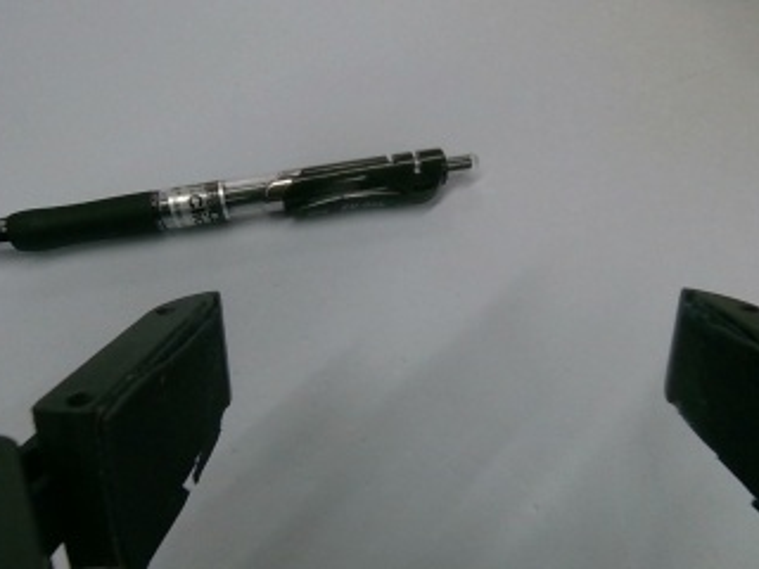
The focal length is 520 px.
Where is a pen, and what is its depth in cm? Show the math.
Pixel: (399, 178)
Opposite edges: (211, 181), (216, 224)
Apparent span = √((216 - 211)² + (224 - 181)²) = 43 px
True span ≈ 1.2 cm
Depth = focal length · true span / apparent span = 520 · 1.2 / 43 = 14.5 cm
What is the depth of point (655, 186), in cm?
17.0
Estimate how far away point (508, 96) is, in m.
0.188
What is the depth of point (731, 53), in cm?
20.4
